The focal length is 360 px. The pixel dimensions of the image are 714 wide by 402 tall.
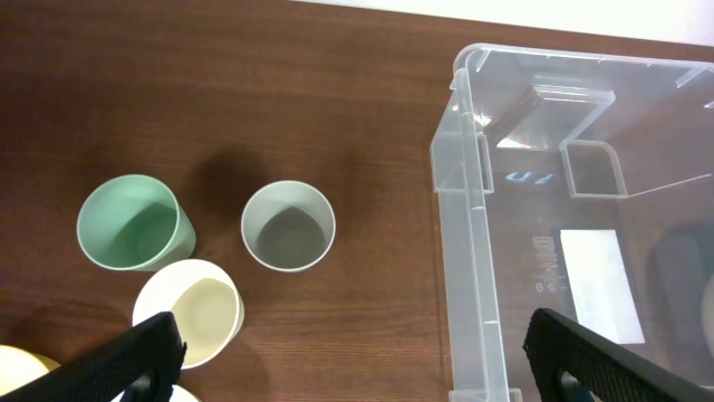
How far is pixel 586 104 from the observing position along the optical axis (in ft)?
1.216

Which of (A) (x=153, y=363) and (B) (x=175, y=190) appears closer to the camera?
(A) (x=153, y=363)

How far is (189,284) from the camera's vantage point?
319mm

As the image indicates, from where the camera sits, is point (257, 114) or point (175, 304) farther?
point (257, 114)

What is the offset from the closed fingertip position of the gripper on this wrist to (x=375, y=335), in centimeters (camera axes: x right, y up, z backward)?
(1.9, -9.8, -26.2)

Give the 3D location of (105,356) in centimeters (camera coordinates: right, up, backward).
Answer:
(-4.9, -3.0, -6.9)

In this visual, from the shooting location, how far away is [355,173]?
414 millimetres

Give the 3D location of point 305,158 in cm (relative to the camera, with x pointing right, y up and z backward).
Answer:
(-6.0, 5.0, -41.4)

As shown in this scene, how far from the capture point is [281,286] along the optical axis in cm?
36.4

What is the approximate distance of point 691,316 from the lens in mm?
399

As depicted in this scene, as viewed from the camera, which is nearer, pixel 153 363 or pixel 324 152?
pixel 153 363

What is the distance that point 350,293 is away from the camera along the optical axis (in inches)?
14.52

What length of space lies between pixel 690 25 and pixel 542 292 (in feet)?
1.522

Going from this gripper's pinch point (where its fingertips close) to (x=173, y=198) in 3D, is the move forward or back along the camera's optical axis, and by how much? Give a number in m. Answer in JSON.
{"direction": "forward", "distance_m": 0.201}

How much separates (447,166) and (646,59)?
206 millimetres

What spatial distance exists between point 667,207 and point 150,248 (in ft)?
1.794

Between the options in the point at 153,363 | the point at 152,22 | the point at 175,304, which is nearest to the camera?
the point at 153,363

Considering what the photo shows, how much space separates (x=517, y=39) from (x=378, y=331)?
0.440 m

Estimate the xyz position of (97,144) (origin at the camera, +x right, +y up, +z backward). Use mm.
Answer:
(-284, 63, -392)

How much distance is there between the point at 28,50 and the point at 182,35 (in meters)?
0.172

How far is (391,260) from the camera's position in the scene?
38.5 cm

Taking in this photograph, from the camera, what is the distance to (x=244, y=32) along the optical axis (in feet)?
1.522

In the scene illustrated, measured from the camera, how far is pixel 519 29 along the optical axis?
0.518 metres

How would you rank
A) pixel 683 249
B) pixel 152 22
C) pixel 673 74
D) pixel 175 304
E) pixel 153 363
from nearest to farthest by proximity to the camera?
1. pixel 153 363
2. pixel 175 304
3. pixel 673 74
4. pixel 683 249
5. pixel 152 22

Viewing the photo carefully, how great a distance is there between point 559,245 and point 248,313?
1.134 feet

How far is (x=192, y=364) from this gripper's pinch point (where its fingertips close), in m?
0.223

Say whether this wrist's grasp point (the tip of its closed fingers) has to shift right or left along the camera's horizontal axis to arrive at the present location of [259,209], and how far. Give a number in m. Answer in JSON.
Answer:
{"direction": "left", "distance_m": 0.087}
